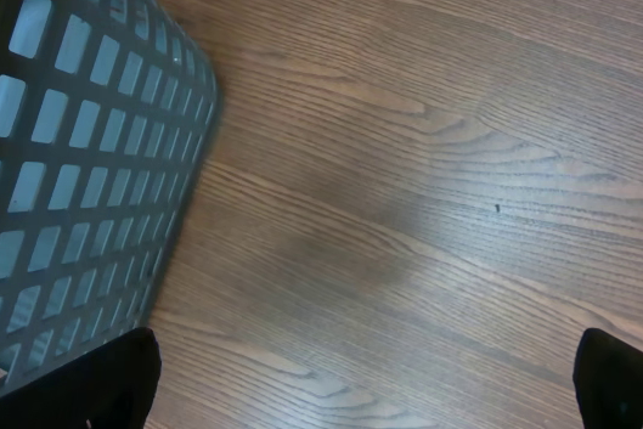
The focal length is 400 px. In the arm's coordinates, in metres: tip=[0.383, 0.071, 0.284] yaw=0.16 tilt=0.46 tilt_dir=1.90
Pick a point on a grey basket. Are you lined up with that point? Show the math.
Grey basket: pixel (78, 174)
Going straight down, the gripper lands at: (384, 244)
Gap right in the image ≈ -0.175 m
Gap up in the image ≈ 0.053 m
Image right, in the arm's axes = (cos(yaw), sin(yaw)) = (cos(0.16), sin(0.16)) = (0.987, 0.159)
Image up, in the arm's axes = (-sin(yaw), cos(yaw)) = (-0.159, 0.987)
Move = gap right × image right + gap up × image up = -0.175 × (0.987, 0.159) + 0.053 × (-0.159, 0.987) = (-0.181, 0.024) m
New position = tip + move = (0.383, 0.071) + (-0.181, 0.024) = (0.202, 0.095) m
Length of the move = √((-0.181)² + 0.024²) = 0.183 m
Lined up (within 0.02 m)? 0.183 ≥ 0.02, so no
